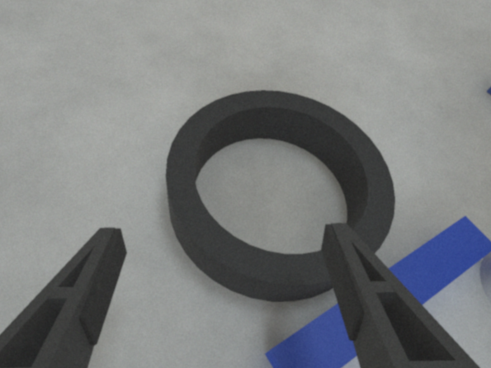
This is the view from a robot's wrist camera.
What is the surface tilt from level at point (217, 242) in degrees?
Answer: around 0 deg
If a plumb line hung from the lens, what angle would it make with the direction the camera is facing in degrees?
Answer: around 34 deg
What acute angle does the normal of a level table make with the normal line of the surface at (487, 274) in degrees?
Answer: around 90 deg
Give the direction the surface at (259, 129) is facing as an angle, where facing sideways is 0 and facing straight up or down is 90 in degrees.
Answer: around 0 deg
